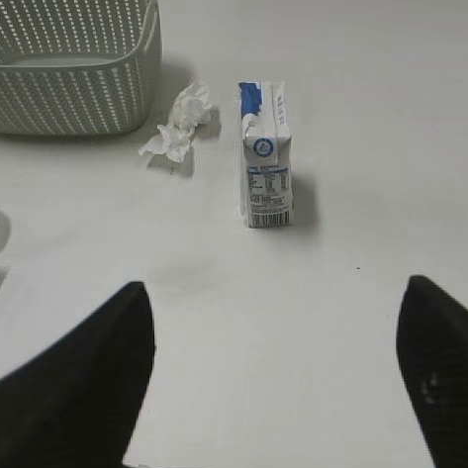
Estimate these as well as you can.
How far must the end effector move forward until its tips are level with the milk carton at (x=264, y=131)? approx. 8.0 in
